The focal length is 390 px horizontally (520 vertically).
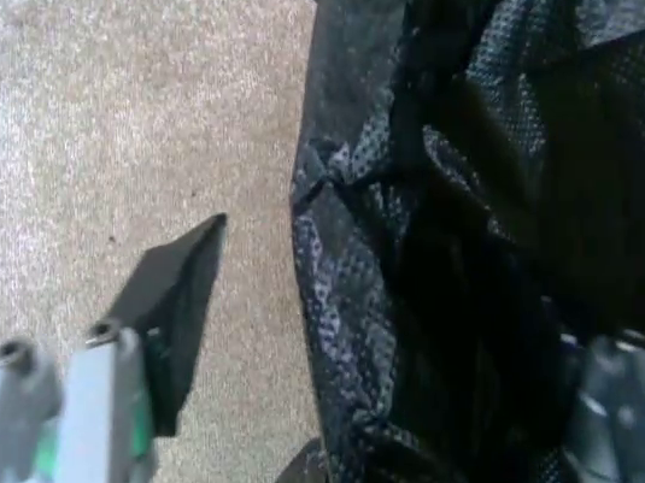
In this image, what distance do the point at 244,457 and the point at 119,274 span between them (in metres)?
0.157

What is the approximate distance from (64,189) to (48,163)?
26 mm

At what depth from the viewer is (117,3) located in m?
0.364

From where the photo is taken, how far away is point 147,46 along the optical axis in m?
0.360

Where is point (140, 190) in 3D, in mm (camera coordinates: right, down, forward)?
(-162, -34, 340)

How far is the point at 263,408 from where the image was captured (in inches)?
12.34

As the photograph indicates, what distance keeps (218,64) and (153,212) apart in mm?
120

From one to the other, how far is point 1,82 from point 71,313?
184 mm

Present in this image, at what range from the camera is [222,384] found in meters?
0.316

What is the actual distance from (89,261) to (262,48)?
0.212m

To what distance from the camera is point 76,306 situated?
321mm

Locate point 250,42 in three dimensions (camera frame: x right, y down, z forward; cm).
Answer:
(-6.8, -14.1, 36.4)

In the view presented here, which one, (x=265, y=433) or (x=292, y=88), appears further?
(x=292, y=88)

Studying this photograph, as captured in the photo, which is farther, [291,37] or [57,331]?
[291,37]

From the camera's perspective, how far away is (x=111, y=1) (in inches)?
14.30

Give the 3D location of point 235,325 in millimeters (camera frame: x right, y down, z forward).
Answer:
(-72, 53, 324)

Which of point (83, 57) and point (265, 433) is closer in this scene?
point (265, 433)

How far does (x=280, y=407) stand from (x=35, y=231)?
245 mm

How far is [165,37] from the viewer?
0.361 meters

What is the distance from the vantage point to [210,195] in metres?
0.341

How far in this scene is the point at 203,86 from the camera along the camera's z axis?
1.170 ft
